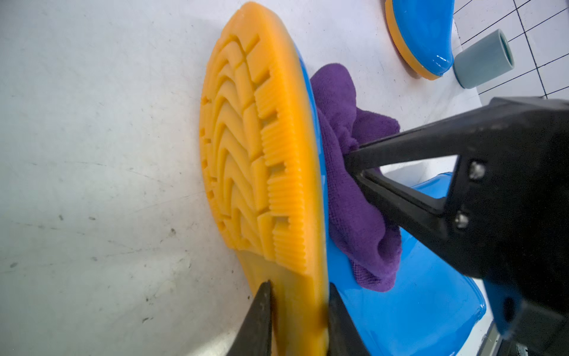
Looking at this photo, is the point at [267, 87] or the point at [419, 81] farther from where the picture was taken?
The point at [419, 81].
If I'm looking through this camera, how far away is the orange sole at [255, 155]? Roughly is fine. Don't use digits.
Three inches.
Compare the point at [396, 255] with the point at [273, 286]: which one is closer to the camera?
The point at [273, 286].
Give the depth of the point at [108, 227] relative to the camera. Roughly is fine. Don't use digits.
Four inches.
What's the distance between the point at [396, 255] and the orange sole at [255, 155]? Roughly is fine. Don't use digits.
Four inches.
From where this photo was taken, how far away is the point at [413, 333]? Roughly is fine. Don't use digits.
Eight inches.
